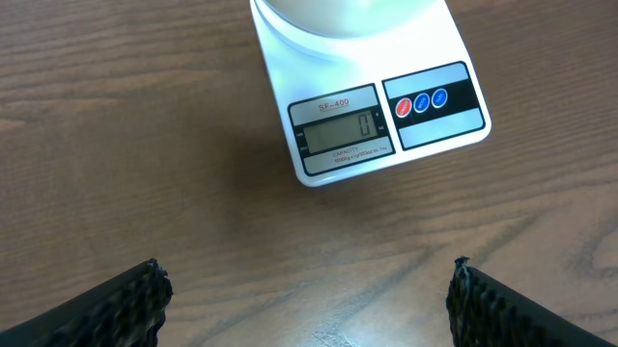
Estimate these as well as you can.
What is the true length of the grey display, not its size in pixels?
I'd put the grey display at 5.1 cm.
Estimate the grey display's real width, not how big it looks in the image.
I'd put it at 1.9 cm.
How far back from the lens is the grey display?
Close to 22.7 cm.
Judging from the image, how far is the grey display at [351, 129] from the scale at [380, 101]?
They're about 3.1 cm apart.
